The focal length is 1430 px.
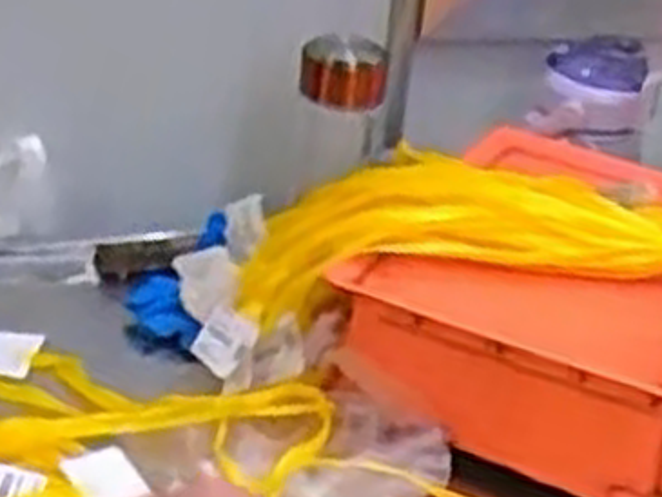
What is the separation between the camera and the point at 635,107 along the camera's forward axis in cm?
111.5

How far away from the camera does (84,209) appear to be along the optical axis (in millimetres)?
1156

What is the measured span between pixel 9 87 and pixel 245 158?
194mm

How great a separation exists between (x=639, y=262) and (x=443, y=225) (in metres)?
0.132

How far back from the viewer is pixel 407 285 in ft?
2.997

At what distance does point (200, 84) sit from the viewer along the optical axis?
1155 millimetres

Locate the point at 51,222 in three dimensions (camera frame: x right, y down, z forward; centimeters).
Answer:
(-22.1, -2.1, 115.2)

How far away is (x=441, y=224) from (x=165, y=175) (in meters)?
0.308

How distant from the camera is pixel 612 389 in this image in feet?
2.772

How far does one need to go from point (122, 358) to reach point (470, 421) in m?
0.286

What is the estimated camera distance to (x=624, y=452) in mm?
895

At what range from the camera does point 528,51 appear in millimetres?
1236

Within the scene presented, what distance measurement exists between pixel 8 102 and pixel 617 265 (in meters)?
0.487

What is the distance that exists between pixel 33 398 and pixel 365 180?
0.271 metres

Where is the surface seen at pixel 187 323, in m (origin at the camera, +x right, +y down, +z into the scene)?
(-0.103, 0.054, 1.041)

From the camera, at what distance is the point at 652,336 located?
0.932m

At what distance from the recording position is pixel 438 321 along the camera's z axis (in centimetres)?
88.5

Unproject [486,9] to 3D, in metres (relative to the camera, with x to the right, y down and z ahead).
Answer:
(0.129, -0.196, 1.179)
